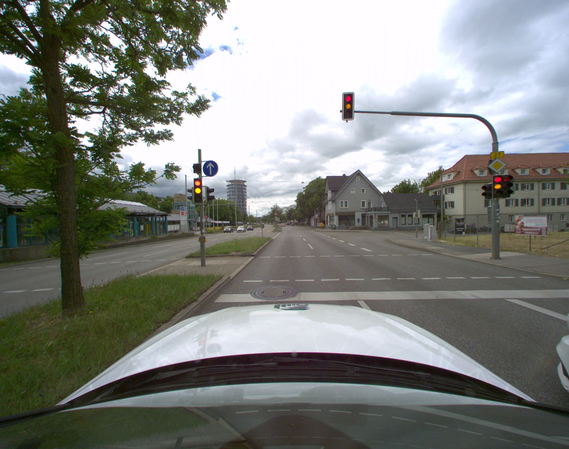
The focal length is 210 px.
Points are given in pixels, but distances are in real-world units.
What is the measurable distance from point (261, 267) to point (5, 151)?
20.0 ft

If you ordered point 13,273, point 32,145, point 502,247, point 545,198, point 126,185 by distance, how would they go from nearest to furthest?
point 32,145, point 126,185, point 13,273, point 502,247, point 545,198

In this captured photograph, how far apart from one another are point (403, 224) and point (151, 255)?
4040cm

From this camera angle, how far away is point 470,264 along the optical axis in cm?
772

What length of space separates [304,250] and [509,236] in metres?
15.0

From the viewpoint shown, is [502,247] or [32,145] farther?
[502,247]

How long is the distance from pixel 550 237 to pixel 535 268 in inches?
383

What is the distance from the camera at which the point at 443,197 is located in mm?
39051

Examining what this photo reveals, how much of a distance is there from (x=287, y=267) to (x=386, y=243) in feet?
35.0

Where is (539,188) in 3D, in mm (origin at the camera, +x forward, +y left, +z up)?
(39444, -46421, 6303)

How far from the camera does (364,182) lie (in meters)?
43.6

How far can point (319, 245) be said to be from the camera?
14.6 m

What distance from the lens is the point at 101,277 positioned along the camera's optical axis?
6.62 meters

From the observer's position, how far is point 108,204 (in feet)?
11.5

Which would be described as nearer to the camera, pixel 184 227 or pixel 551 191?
pixel 184 227

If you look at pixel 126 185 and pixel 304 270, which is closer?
pixel 126 185

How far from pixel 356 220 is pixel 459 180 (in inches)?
772

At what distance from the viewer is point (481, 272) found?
6.42m

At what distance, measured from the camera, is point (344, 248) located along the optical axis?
12617mm

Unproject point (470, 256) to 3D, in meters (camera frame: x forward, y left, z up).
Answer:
(9.12, -7.78, -1.40)

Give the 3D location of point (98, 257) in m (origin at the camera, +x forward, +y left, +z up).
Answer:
(12.83, 11.44, -2.02)

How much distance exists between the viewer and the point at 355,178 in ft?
143

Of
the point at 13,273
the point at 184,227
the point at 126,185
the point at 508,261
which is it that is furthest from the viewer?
the point at 184,227
